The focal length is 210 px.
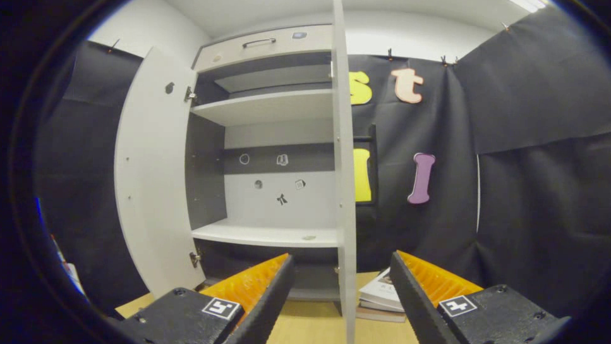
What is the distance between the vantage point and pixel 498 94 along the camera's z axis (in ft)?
1.882

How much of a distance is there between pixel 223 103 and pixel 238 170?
0.340 m

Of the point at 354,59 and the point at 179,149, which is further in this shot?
the point at 354,59

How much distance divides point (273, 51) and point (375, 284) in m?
0.939

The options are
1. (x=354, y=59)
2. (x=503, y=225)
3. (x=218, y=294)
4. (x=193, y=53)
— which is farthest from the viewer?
(x=354, y=59)

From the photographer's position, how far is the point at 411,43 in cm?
99.3

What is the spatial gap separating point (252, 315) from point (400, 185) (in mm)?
971

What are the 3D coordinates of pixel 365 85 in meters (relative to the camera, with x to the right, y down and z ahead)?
(0.313, -0.549, 0.986)

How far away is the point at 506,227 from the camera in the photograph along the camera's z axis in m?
0.572

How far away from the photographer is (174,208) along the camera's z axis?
0.502 m

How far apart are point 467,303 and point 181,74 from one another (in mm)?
744

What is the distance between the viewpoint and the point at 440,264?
858 mm

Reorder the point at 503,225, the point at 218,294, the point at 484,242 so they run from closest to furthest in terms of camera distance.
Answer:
the point at 218,294, the point at 503,225, the point at 484,242

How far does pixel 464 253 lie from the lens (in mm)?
809

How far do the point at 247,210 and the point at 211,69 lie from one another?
0.626m

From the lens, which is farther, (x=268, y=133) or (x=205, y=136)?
(x=268, y=133)

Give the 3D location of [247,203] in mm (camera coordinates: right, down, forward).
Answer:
(-243, 143, 804)

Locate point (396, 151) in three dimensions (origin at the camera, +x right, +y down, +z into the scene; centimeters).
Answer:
(44.5, -11.8, 91.8)

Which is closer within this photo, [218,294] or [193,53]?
[218,294]

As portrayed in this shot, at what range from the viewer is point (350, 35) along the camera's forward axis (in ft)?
3.561

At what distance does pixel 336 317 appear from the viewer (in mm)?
502

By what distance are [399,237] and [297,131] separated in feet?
2.539

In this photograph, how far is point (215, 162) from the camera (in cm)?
74.6
